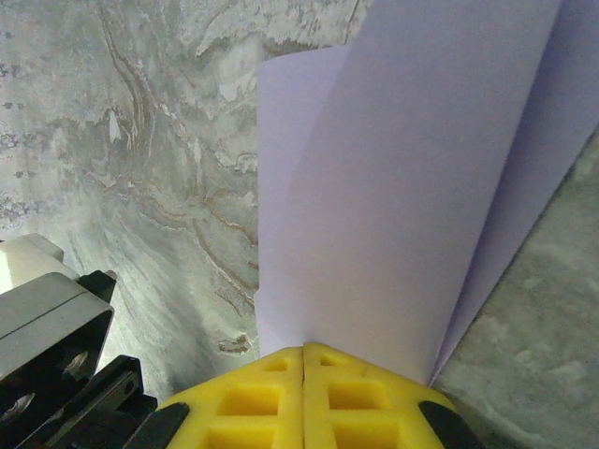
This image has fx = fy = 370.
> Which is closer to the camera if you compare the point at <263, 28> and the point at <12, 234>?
Closer: the point at <263, 28>
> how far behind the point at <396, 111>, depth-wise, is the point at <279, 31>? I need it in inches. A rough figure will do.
Looks like 1 inch.
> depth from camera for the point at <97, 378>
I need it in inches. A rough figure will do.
6 inches or so.
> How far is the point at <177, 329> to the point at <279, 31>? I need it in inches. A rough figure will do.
5 inches or so.
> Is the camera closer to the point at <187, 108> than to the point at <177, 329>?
yes
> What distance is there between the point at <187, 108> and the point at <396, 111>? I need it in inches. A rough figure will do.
Roughly 4 inches.
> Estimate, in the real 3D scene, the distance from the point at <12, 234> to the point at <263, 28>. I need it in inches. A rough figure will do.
Around 28 inches, point to point.
